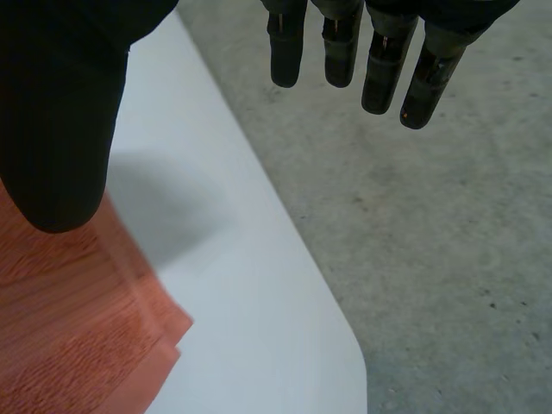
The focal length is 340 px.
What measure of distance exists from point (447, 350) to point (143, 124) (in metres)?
0.55

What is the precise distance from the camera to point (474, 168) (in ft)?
1.54

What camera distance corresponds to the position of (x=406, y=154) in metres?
0.49

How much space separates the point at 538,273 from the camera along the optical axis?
477 mm

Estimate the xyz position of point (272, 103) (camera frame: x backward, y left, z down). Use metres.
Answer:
(-0.519, 0.000, -0.153)

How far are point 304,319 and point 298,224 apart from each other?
0.18m

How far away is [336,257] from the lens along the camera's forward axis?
54.5 cm

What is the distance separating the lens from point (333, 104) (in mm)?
497

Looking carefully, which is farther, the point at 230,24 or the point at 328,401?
the point at 230,24

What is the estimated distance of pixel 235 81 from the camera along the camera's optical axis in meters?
0.53

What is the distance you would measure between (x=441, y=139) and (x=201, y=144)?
0.33 meters

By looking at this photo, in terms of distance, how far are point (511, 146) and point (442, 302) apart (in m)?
0.25

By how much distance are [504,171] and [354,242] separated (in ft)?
0.75

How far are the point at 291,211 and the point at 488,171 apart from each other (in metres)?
0.28

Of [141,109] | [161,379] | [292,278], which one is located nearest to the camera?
[161,379]

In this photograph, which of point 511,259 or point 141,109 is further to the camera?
point 511,259

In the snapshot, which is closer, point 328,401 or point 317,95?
point 328,401

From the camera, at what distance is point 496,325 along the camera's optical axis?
50.7 cm

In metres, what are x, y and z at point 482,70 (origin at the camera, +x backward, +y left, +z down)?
(-0.443, -0.276, -0.176)

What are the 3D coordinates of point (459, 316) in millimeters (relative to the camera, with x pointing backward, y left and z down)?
(-518, -286, 173)

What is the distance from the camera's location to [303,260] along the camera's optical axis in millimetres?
501

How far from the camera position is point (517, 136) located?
1.472 feet

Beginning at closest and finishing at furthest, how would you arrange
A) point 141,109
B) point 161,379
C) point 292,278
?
point 161,379 → point 141,109 → point 292,278
